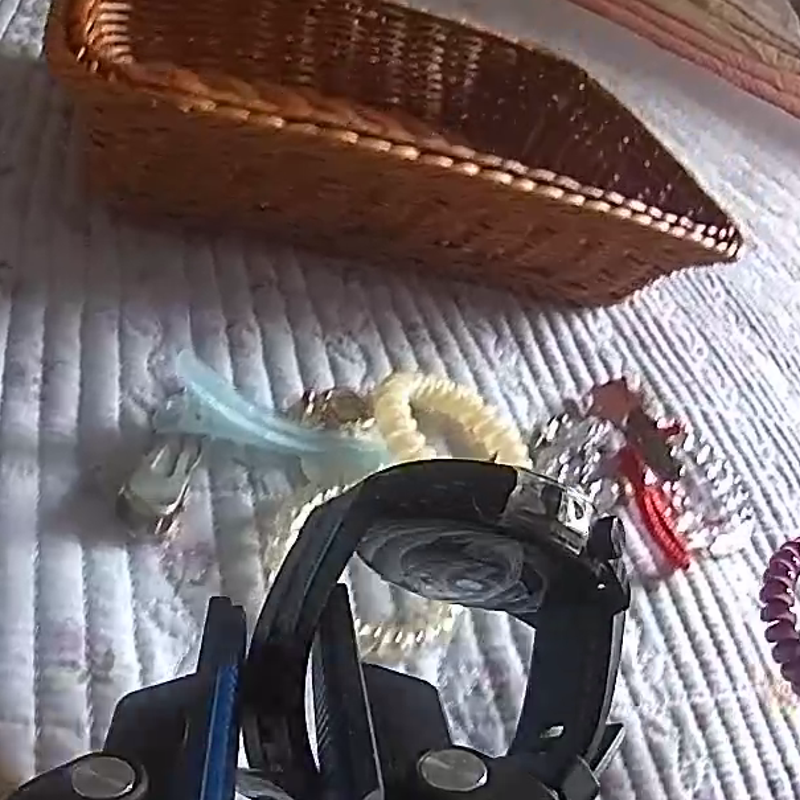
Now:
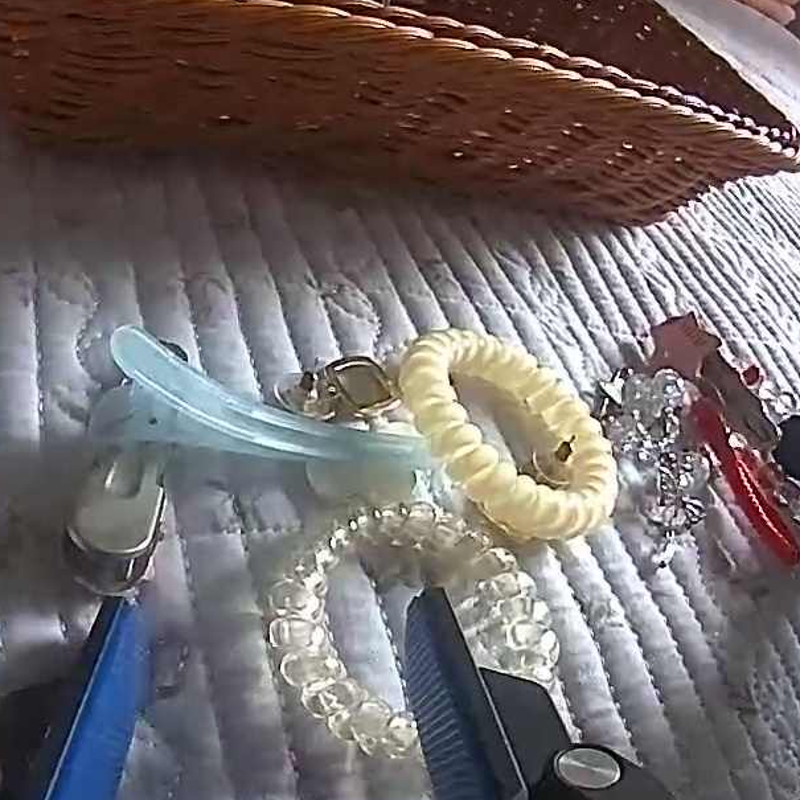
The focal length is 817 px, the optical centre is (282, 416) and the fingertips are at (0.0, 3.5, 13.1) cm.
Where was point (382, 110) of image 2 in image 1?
[384, 208]
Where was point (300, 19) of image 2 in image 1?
[326, 140]
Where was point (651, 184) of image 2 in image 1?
[606, 273]
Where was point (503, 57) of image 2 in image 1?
[475, 172]
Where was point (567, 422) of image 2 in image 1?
[501, 446]
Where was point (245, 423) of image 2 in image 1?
[261, 426]
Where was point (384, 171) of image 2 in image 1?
[384, 252]
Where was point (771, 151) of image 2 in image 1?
[710, 249]
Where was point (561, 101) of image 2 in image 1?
[525, 206]
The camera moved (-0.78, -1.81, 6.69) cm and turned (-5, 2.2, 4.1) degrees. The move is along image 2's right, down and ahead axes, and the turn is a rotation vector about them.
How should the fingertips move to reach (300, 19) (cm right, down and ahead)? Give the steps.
In image 1: (326, 140)
Lens distortion: too large to triangulate
Estimated depth ~ 15.3 cm
Right of the camera ~ 0.4 cm
Down from the camera ~ -8.1 cm
Offset = (right, down, depth) - fingertips = (0.4, -8.1, 15.3) - (0.0, 3.5, 13.1) = (0.4, -11.6, 2.2) cm
Between the fingers? no
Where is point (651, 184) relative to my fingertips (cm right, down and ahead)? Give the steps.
In image 1: (606, 273)
Lens distortion: too large to triangulate
Estimated depth ~ 24.4 cm
Right of the camera ~ 12.3 cm
Down from the camera ~ -7.7 cm
Offset = (right, down, depth) - fingertips = (12.3, -7.7, 24.4) - (0.0, 3.5, 13.1) = (12.3, -11.2, 11.3) cm
Between the fingers? no
